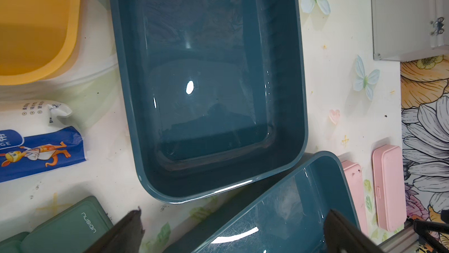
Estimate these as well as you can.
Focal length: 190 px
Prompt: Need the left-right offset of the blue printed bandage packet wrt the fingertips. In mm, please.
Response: 213 millimeters left

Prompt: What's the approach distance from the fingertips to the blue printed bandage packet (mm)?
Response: 98 millimeters

